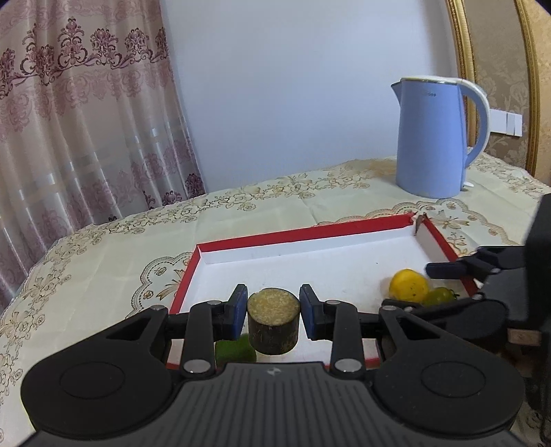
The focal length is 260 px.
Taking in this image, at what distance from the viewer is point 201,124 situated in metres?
1.166

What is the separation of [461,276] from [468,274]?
1.0cm

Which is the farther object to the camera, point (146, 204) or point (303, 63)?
point (146, 204)

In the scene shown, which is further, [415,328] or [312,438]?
[415,328]

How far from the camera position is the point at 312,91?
0.973m

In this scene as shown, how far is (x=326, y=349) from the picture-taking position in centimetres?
22.0

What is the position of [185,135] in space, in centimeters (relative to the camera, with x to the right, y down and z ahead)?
(-44.7, -47.7, 119.9)

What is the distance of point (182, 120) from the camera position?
115.5 centimetres

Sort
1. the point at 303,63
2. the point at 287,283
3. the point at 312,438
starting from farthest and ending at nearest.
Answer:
the point at 303,63
the point at 287,283
the point at 312,438

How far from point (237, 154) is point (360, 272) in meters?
1.040

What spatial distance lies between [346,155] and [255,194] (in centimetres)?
70.7

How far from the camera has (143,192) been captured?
1.026 m

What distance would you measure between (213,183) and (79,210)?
0.732 metres

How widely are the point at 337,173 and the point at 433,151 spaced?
9.62 inches

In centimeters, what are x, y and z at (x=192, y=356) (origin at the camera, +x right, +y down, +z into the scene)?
(-2.3, 3.6, 6.4)

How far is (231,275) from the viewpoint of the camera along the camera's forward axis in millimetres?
334

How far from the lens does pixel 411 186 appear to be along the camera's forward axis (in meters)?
0.452

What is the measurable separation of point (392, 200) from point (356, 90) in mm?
719

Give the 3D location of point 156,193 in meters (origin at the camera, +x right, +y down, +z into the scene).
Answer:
(-0.549, -0.169, 1.116)

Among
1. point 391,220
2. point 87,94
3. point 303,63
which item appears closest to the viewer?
point 391,220

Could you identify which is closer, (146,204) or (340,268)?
(340,268)

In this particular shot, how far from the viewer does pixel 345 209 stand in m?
0.441

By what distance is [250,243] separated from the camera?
0.351 meters
